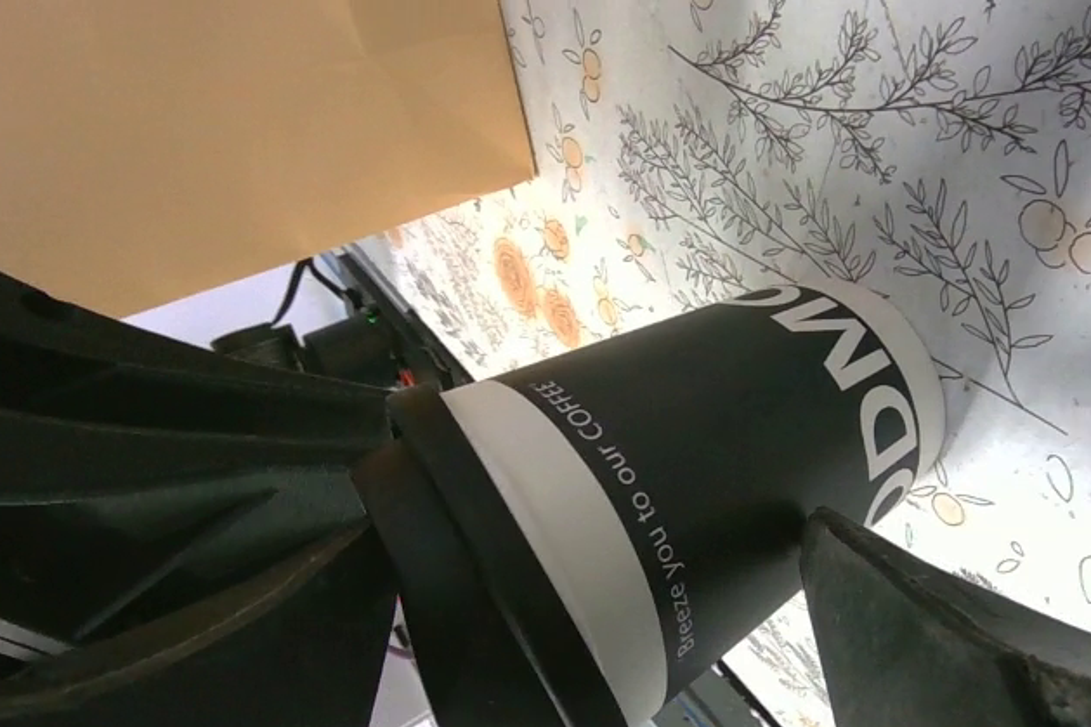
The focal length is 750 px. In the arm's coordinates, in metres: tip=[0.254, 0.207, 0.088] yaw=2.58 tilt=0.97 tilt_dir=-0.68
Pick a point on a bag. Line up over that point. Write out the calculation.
Bag: at (136, 146)
Spot straight below the gripper: (894, 355)
Offset right in the picture ~ -0.182 m
Offset up in the picture ~ 0.023 m
Picture right, in the arm's axes = (cos(yaw), sin(yaw)) = (cos(2.58), sin(2.58)) = (-0.846, 0.533)
Picture up, in the arm's axes = (-sin(yaw), cos(yaw)) = (-0.533, -0.846)
Move = offset right * picture right + offset up * picture up = -0.182 * (-0.846, 0.533) + 0.023 * (-0.533, -0.846) = (0.142, -0.116) m
New position = tip + move = (0.254, 0.207) + (0.142, -0.116) = (0.396, 0.091) m
Distance to move = sqrt(0.142**2 + (-0.116)**2) = 0.183 m
Lined up already (within 0.02 m)? 0.183 >= 0.02, so no
